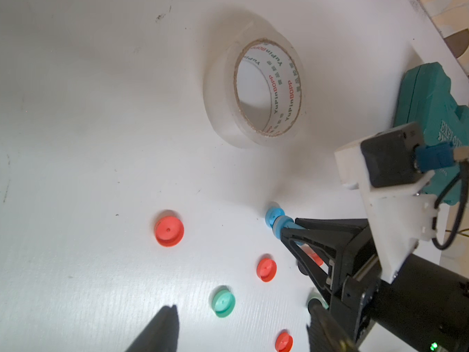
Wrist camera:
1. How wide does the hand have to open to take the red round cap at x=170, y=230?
1.0 inches.
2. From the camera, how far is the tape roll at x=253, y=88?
10.1 inches.
